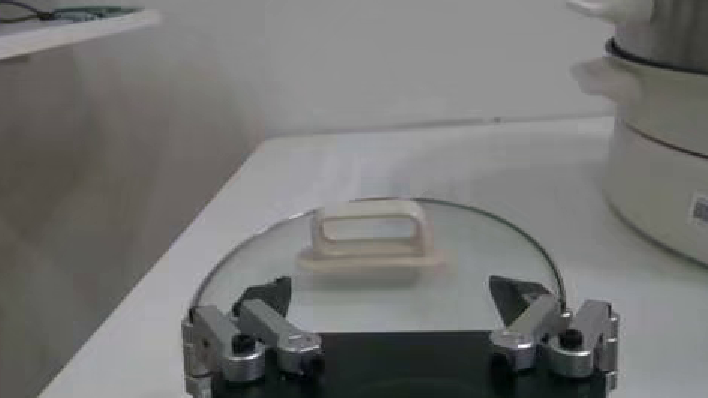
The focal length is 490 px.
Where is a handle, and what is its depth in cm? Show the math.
Position in the image: (620, 5)
Edge pixels: (567, 6), (653, 6)
Span in pixels = 653 - 567 = 86 px
Real span ≈ 6.5 cm
Depth = focal length · real span / span in pixels = 490 · 6.5 / 86 = 37.0 cm
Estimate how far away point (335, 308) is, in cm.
37.0
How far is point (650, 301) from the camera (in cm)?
34.4
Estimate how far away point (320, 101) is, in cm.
75.7
